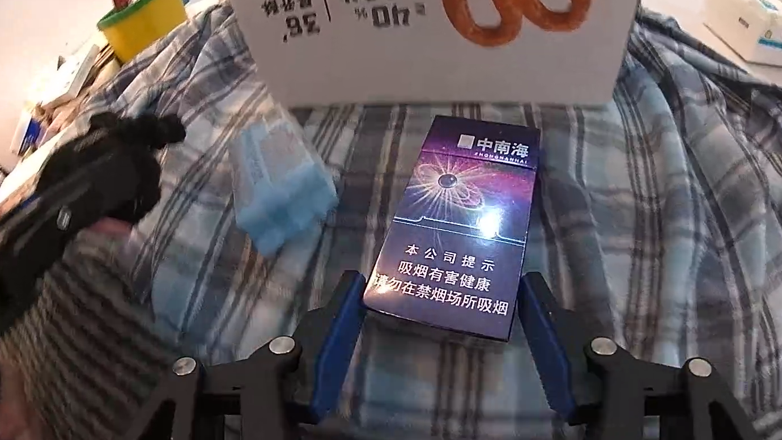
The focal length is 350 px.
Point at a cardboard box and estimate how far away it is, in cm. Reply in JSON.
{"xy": [447, 3], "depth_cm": 14.4}
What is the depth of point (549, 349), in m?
0.08
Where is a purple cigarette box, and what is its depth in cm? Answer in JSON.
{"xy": [447, 269], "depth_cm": 10.5}
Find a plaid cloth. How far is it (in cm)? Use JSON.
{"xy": [696, 220], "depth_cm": 11.7}
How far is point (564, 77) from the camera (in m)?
0.17
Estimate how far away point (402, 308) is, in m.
0.10
